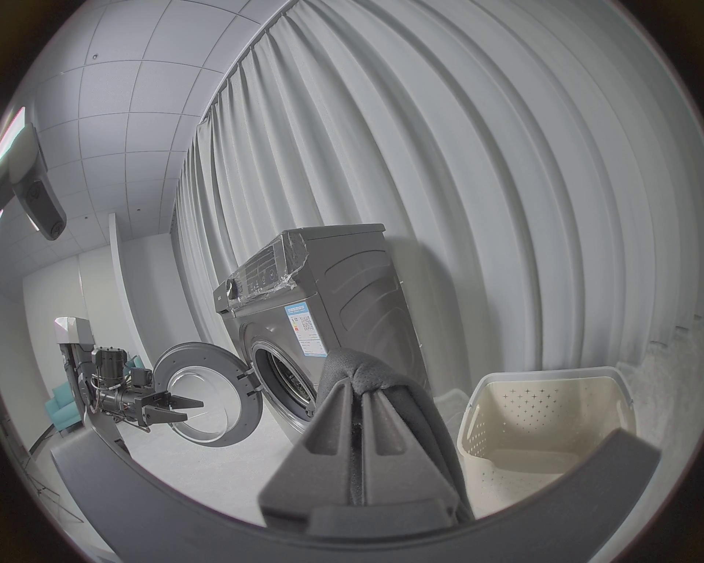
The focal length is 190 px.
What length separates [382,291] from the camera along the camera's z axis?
1.734 feet

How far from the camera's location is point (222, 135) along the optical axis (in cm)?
121.4

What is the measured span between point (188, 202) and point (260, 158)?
1.267m

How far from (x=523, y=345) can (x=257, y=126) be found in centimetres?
190.7

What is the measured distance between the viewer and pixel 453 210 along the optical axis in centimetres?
61.3

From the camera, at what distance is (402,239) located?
2.396 feet

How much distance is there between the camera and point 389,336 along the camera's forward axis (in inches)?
19.70

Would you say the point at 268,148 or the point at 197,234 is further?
the point at 197,234

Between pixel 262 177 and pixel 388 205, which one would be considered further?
pixel 262 177

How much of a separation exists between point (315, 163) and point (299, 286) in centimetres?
74.6

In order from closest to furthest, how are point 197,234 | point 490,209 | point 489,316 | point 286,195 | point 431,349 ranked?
1. point 490,209
2. point 489,316
3. point 431,349
4. point 286,195
5. point 197,234

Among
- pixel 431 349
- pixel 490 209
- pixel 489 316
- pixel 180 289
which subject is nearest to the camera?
pixel 490 209

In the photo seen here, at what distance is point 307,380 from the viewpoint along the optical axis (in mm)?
426

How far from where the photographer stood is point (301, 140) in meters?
0.804

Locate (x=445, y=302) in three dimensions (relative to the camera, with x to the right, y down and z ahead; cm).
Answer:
(36.7, 8.2, 70.4)

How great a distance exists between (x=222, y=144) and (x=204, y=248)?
94.8 cm

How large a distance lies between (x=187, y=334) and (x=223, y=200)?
10.490 feet

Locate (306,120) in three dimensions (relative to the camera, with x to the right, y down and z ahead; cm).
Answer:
(-23.4, -83.1, 78.4)

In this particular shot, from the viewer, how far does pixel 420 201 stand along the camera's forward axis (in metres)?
0.642

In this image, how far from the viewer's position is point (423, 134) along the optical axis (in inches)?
23.02

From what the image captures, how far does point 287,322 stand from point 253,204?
1.106m

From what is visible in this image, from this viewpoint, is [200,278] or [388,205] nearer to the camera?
[388,205]

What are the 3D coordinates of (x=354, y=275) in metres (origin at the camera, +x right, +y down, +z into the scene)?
(0.005, -0.013, 0.437)
